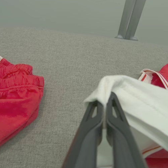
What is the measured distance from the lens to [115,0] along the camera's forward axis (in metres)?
0.63

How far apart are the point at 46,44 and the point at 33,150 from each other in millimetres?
228

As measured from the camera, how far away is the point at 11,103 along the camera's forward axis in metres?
0.18

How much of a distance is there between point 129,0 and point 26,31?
434mm

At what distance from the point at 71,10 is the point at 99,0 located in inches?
4.53

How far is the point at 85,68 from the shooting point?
28.7 centimetres

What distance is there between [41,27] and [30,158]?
25.02 inches

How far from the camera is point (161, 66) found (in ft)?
1.05

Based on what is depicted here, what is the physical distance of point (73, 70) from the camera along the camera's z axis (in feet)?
0.92

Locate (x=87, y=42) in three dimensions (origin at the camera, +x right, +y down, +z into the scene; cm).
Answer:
(0.9, -9.3, 37.1)

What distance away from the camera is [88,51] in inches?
13.25

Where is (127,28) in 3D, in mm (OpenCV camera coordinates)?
(189, -245, 703)

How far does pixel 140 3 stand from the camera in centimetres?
63.4

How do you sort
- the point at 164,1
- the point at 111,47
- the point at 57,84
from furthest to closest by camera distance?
the point at 164,1 → the point at 111,47 → the point at 57,84

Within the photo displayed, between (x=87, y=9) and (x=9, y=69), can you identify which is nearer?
(x=9, y=69)

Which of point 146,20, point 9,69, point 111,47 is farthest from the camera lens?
point 146,20

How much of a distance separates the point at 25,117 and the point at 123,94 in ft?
0.40

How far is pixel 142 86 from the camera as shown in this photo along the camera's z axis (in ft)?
0.36

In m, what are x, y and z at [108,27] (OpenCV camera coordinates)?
(0.105, -0.245, 0.702)

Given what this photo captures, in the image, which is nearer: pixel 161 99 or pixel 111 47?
pixel 161 99

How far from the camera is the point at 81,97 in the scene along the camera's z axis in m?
0.24

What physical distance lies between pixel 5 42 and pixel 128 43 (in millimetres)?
271
